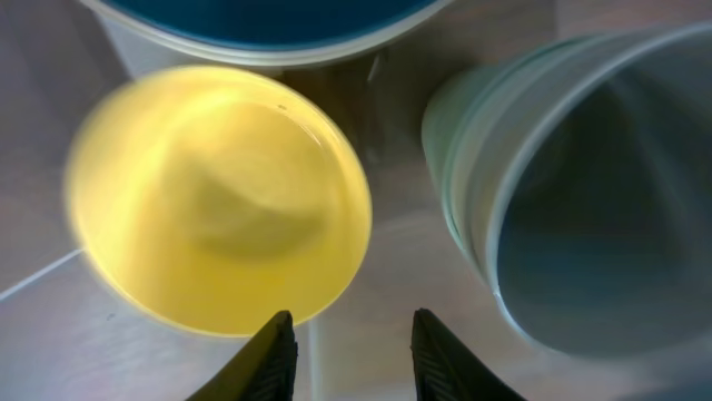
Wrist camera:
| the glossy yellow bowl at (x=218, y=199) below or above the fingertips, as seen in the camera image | above |
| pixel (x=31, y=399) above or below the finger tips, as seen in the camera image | below |
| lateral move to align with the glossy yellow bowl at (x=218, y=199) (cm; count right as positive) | -7.6 |
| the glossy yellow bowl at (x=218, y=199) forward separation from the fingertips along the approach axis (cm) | 10.8 |
